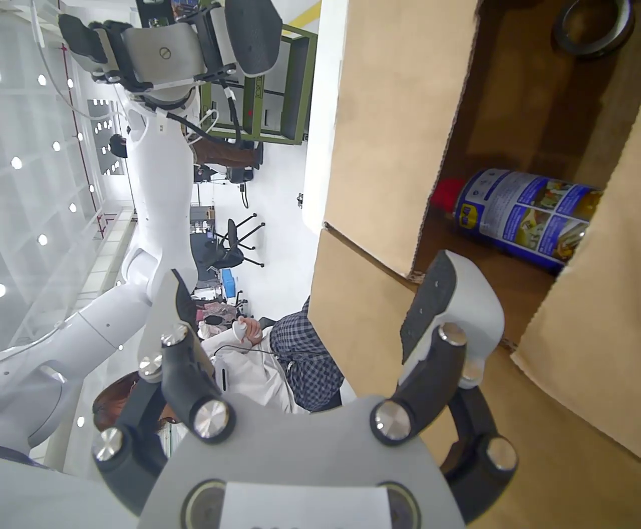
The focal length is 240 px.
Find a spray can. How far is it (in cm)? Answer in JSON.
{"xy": [521, 221], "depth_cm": 16.5}
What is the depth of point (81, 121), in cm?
462.6
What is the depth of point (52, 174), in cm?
419.6
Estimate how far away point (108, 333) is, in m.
0.373
